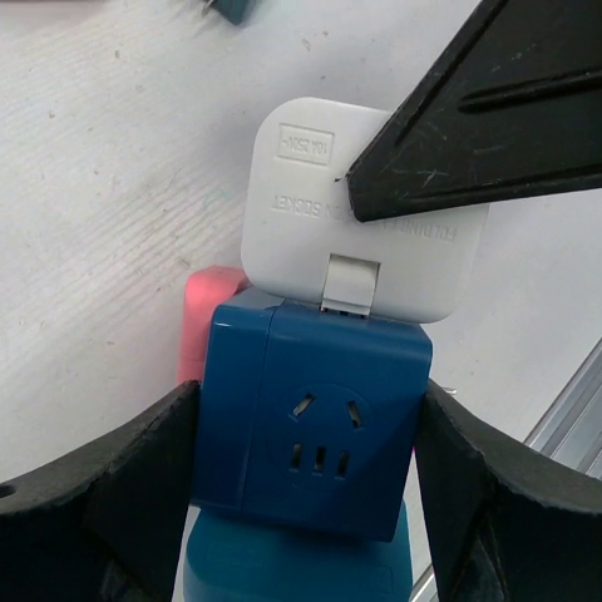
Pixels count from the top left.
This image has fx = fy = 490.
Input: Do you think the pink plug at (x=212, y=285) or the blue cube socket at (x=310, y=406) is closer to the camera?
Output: blue cube socket
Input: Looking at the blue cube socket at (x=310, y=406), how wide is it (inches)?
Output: 2.2
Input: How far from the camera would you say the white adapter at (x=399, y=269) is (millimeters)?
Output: 135
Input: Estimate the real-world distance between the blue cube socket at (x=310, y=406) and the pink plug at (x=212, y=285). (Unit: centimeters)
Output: 5.2
